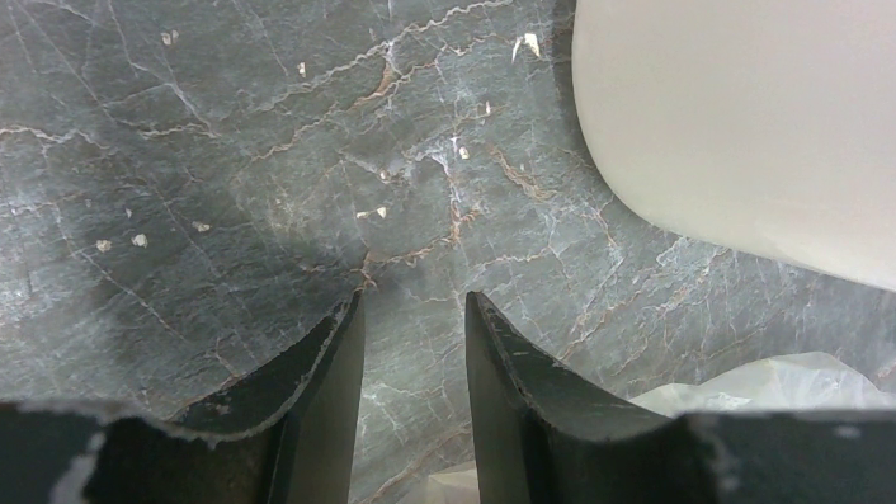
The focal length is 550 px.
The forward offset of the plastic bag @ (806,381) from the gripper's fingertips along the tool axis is 4.0 cm.
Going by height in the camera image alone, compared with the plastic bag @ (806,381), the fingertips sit higher.
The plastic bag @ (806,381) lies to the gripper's right.
